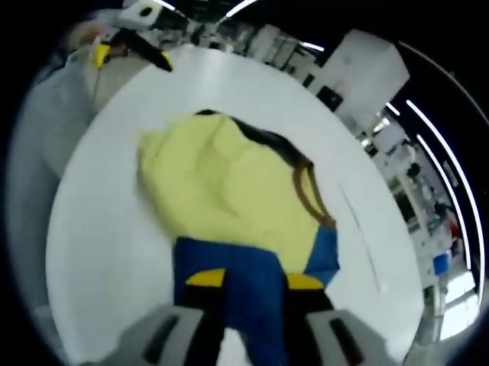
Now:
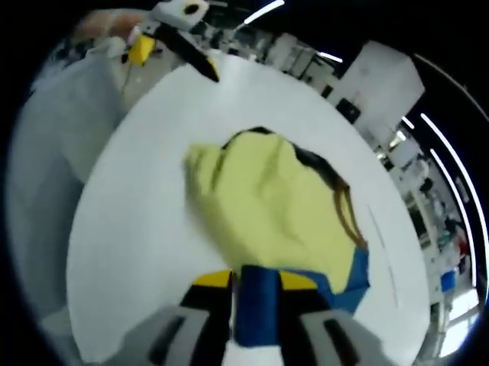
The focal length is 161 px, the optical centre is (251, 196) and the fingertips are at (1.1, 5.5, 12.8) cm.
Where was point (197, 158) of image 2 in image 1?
[143, 147]
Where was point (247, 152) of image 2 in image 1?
[187, 134]
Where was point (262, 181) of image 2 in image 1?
[201, 160]
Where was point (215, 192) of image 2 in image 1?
[153, 178]
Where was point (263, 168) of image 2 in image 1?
[202, 148]
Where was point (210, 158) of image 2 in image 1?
[153, 145]
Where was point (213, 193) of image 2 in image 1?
[152, 179]
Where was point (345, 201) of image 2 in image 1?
[308, 178]
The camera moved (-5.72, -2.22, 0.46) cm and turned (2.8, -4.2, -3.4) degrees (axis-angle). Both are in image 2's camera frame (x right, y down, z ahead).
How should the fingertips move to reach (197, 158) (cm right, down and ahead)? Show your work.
In image 1: (143, 147)
Lens distortion: too large to triangulate
Estimated depth ≈ 17.2 cm
Right of the camera ≈ -6.2 cm
Down from the camera ≈ -4.3 cm
Offset = (right, down, depth) - fingertips = (-6.2, -4.3, 17.2) - (1.1, 5.5, 12.8) = (-7.3, -9.8, 4.4) cm
If I closed now, would that point be between the fingertips? no
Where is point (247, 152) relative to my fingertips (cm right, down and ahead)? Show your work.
In image 1: (187, 134)
Lens distortion: too large to triangulate
Estimated depth ≈ 18.2 cm
Right of the camera = (x - centre x) × depth / focal length = (247 - 251) × 18.2 / 161 = -0.5 cm
Down from the camera = (y - centre y) × depth / focal length = (152 - 196) × 18.2 / 161 = -5.0 cm
Offset = (right, down, depth) - fingertips = (-0.5, -5.0, 18.2) - (1.1, 5.5, 12.8) = (-1.6, -10.5, 5.4) cm
If I closed now, would that point be between the fingertips? no
